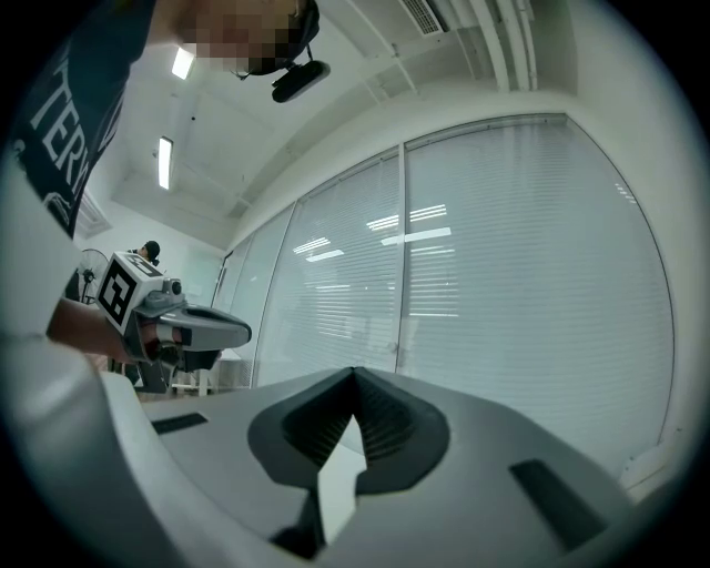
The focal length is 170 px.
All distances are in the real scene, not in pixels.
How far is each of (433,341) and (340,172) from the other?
1.346m

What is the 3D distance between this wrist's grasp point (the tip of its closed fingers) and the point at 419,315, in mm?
519

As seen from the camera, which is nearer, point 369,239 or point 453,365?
point 453,365

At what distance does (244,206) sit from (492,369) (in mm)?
4867

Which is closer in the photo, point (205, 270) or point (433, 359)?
point (433, 359)

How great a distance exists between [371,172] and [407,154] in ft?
0.869

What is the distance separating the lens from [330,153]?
1522 millimetres

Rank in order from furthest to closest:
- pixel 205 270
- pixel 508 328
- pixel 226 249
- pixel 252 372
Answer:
pixel 226 249 > pixel 205 270 > pixel 252 372 > pixel 508 328

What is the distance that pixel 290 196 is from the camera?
1730 millimetres

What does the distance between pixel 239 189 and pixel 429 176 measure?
3.587 m

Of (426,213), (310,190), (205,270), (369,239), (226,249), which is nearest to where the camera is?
(426,213)

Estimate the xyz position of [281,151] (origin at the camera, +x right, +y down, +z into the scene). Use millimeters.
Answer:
(-1135, -2011, 2050)

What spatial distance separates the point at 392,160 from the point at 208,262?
447.6 centimetres

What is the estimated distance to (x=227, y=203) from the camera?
3117 millimetres

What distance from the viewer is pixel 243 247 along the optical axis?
240.0 centimetres

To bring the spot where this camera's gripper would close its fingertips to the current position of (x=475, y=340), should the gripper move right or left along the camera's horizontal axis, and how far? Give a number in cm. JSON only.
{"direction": "right", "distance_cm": 37.3}

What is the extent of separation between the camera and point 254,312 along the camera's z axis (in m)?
1.360

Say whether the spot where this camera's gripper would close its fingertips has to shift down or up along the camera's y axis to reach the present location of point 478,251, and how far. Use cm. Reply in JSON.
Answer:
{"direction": "up", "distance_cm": 16.3}

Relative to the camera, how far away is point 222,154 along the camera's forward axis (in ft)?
6.337

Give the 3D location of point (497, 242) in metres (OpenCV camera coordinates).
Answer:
(0.491, -0.140, 0.469)

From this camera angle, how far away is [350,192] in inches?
41.94

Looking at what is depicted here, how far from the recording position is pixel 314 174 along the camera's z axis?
1.534 m

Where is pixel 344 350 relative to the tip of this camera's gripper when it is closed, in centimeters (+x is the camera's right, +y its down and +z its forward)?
(-4.1, 24.1, 59.6)

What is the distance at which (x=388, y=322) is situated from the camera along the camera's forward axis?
0.623 m

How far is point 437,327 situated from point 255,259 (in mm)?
1950

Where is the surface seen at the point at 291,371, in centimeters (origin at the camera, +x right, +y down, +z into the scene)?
(-37.0, 50.8, 86.5)

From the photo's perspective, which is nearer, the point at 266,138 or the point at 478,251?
the point at 478,251
